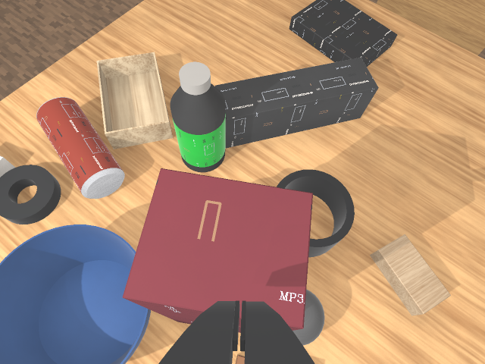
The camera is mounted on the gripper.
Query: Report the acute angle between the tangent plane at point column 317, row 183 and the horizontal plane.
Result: 90°
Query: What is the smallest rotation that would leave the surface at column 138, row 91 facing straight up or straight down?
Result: 0°
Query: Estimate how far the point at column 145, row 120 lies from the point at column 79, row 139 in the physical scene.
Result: 4 in
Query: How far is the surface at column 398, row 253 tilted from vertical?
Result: 90°
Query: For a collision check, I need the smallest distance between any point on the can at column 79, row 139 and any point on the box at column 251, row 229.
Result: 5 in
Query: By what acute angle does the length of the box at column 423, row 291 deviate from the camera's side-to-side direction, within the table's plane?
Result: 62°
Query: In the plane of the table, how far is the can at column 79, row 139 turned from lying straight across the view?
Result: 53°
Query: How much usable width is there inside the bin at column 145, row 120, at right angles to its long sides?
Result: 3 in
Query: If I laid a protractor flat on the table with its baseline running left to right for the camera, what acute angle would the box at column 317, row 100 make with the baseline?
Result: 16°
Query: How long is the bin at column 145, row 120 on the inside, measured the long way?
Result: 5 in
